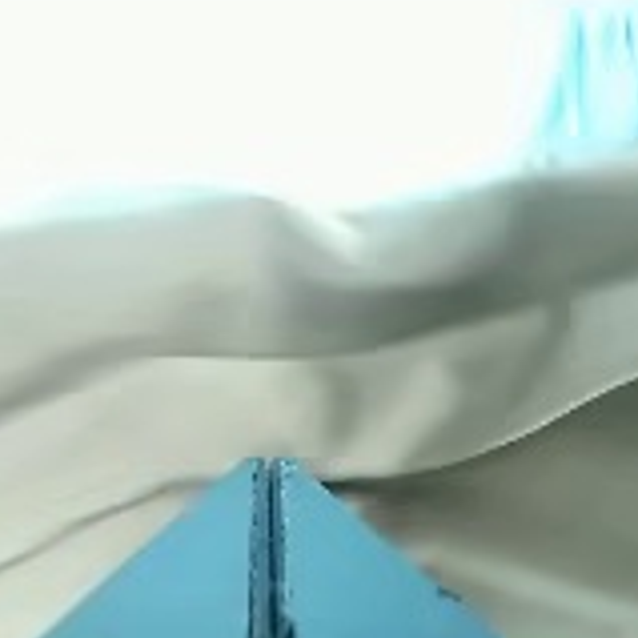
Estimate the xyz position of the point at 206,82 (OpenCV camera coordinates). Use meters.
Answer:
(-0.032, -0.067, 0.275)

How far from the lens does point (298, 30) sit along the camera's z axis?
299mm

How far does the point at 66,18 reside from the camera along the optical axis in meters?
0.24

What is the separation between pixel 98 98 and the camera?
9.87 inches

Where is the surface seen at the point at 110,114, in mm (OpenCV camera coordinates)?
(-55, -54, 253)

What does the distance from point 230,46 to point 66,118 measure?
6.0cm

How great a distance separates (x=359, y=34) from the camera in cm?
31.8

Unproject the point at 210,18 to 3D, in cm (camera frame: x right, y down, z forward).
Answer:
(-3.1, -8.5, 27.4)

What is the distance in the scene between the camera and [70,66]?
24.4 centimetres

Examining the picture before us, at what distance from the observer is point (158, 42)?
0.862ft

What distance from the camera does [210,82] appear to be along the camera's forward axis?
276mm

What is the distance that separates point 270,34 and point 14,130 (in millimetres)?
91

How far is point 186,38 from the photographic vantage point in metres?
0.27

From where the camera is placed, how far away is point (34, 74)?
0.24 m
